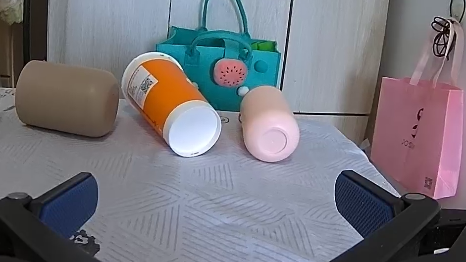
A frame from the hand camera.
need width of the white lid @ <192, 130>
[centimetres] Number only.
5.8
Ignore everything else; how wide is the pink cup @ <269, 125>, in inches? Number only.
2.2
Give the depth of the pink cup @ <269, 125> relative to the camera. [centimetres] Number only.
36.8
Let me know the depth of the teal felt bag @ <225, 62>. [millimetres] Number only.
836
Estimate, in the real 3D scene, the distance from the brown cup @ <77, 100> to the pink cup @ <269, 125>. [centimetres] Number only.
19.9
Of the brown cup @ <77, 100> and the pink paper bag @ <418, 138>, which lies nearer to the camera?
brown cup
